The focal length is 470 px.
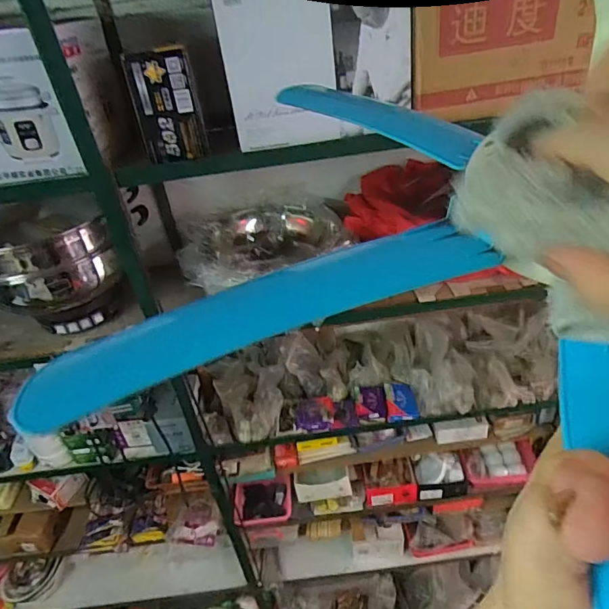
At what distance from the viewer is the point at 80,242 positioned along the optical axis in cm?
109.7

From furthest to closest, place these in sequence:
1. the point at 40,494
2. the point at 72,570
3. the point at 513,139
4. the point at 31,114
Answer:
the point at 72,570, the point at 40,494, the point at 31,114, the point at 513,139

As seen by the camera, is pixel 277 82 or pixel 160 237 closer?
pixel 277 82

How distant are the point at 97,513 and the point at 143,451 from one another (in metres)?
0.402

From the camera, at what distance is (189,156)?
0.971 meters

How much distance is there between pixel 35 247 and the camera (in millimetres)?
1085

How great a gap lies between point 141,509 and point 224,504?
280mm

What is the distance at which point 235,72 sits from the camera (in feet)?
2.834

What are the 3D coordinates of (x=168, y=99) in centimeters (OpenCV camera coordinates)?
(-26.3, -39.7, 91.5)

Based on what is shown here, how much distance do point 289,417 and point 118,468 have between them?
55.0cm

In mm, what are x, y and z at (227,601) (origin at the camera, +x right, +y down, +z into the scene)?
(-335, 1282, 2043)

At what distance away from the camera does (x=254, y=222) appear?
1253 mm

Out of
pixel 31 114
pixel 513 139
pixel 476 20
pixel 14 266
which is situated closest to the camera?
pixel 513 139

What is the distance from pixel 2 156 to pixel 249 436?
90.0 cm

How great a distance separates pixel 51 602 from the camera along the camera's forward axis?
6.509 ft

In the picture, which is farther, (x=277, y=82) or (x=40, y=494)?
(x=40, y=494)

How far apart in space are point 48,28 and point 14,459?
3.897 ft

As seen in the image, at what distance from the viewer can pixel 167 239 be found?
142.0 cm

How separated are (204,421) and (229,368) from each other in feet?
0.654

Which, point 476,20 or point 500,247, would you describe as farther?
point 476,20

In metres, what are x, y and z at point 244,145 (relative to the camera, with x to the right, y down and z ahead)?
(-0.116, -0.309, 0.920)

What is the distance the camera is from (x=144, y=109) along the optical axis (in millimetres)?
916

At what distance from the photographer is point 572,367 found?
0.170 m
